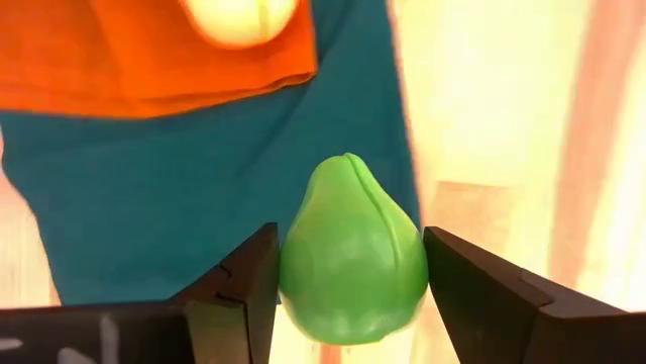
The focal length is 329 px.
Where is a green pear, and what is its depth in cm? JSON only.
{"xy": [351, 251], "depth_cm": 9.4}
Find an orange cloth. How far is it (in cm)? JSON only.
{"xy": [151, 60], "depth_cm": 16.2}
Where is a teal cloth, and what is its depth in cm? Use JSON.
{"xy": [182, 193], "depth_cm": 18.7}
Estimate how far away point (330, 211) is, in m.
0.101
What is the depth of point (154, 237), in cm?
19.2
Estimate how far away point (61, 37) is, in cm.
17.2
